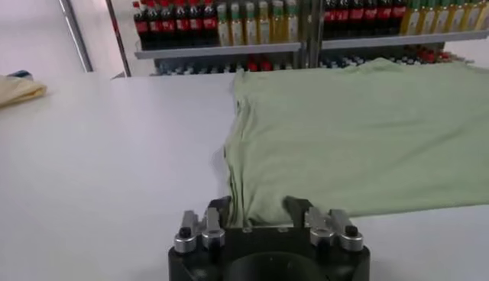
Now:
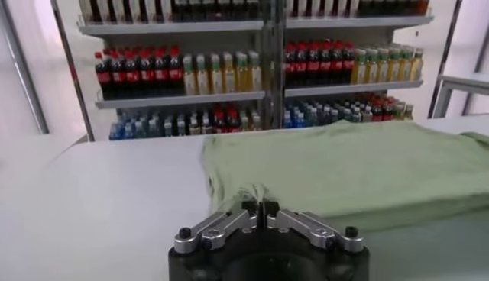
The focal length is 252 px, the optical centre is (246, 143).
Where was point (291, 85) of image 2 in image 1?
[330, 37]
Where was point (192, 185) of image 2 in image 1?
[213, 112]
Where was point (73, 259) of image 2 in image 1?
[107, 158]
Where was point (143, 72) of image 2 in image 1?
[178, 21]
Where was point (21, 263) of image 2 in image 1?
[69, 157]
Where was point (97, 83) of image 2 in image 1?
[136, 34]
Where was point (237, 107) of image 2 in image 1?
[271, 60]
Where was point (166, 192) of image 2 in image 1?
[188, 117]
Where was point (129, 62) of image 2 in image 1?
[164, 10]
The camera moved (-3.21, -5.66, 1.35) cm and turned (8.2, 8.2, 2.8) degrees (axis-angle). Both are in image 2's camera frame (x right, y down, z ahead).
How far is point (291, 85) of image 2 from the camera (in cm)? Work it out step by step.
Match in image 1: (330, 37)
Lens distortion: small
Corrected for the turn = (330, 37) rotated by (-8.2, -8.2, -2.8) degrees = (285, 77)
Shift in y = 77 - 85 = -8 px, too small to triangulate
Depth by eye ≈ 143.3 cm
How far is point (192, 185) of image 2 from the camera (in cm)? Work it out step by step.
Match in image 1: (213, 112)
Lens distortion: small
Corrected for the turn = (213, 112) rotated by (-8.2, -8.2, -2.8) degrees = (175, 150)
Shift in y = 150 - 185 = -35 px
Pixels from centre = 150 - 143 = 7 px
Depth = (focal length * move down - pixels from centre * move ahead) / shift = (252 * (-5.66) - 7 * 1.35) / (-35) = (-1426.32 - 9.45) / (-35) = -1435.77 / (-35) = 41.0 cm
